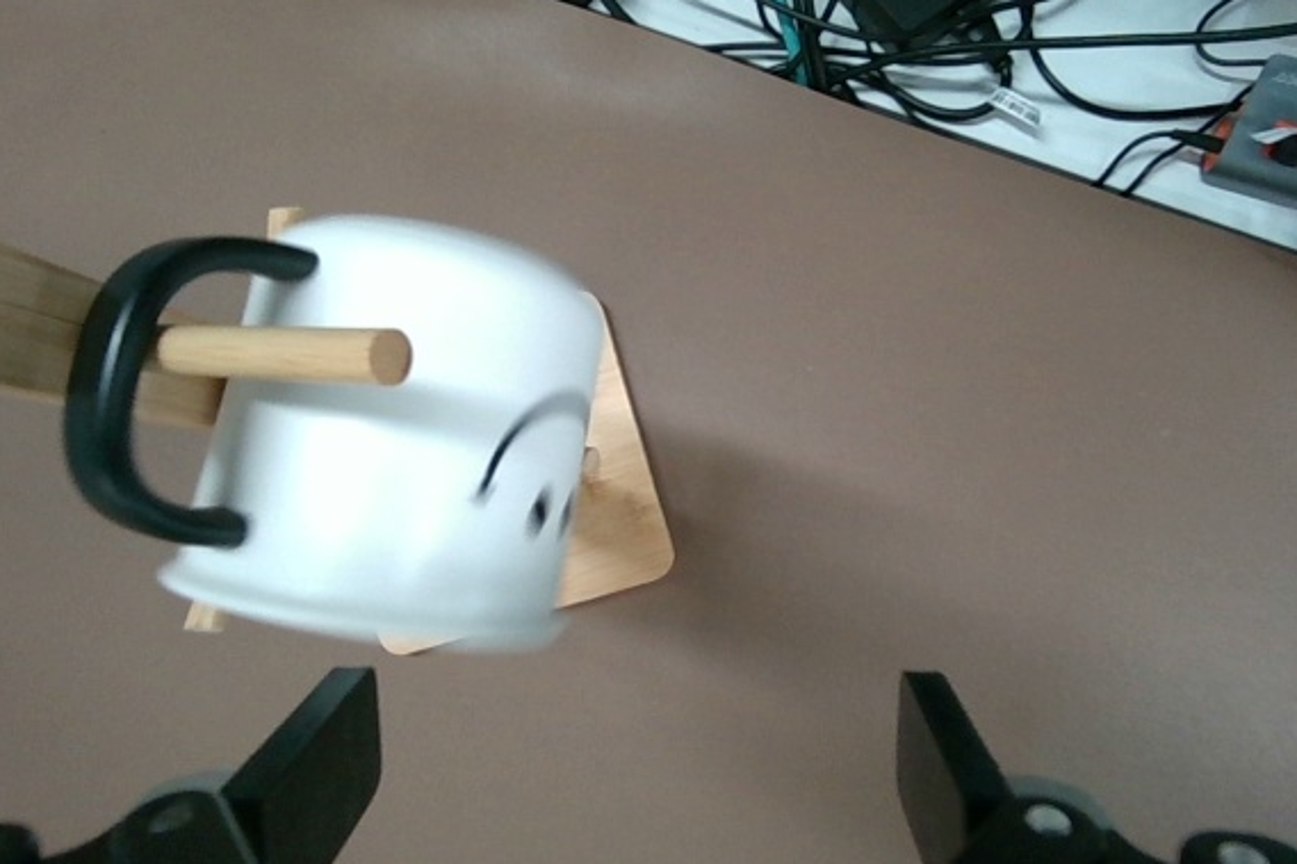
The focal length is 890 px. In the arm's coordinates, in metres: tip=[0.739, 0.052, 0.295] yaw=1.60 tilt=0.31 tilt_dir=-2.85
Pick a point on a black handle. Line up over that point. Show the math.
Black handle: at (121, 327)
Where the gripper would land: (726, 625)
Offset right in the picture ~ -0.091 m
Offset up in the picture ~ 0.072 m
Picture right, in the arm's axes = (cos(yaw), sin(yaw)) = (cos(1.60), sin(1.60)) = (-0.029, 1.000)
Picture up, in the arm's axes = (-sin(yaw), cos(yaw)) = (-1.000, -0.029)
Move = offset right * picture right + offset up * picture up = -0.091 * (-0.029, 1.000) + 0.072 * (-1.000, -0.029) = (-0.069, -0.093) m
Target = tip + move = (0.739, 0.052) + (-0.069, -0.093) = (0.670, -0.041) m
Length of the move = sqrt((-0.069)**2 + (-0.093)**2) = 0.116 m
Lined up to begin with (within 0.02 m)? 0.116 >= 0.02, so no
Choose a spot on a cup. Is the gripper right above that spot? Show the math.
Cup: at (404, 509)
Where the gripper would land: (726, 625)
Offset right in the picture ~ -0.051 m
Offset up in the picture ~ 0.041 m
Picture right, in the arm's axes = (cos(yaw), sin(yaw)) = (cos(1.60), sin(1.60)) = (-0.029, 1.000)
Picture up, in the arm's axes = (-sin(yaw), cos(yaw)) = (-1.000, -0.029)
Move = offset right * picture right + offset up * picture up = -0.051 * (-0.029, 1.000) + 0.041 * (-1.000, -0.029) = (-0.040, -0.052) m
Target = tip + move = (0.739, 0.052) + (-0.040, -0.052) = (0.699, 0.000) m
Length of the move = sqrt((-0.040)**2 + (-0.052)**2) = 0.066 m
Lined up (within 0.02 m)? 0.066 >= 0.02, so no
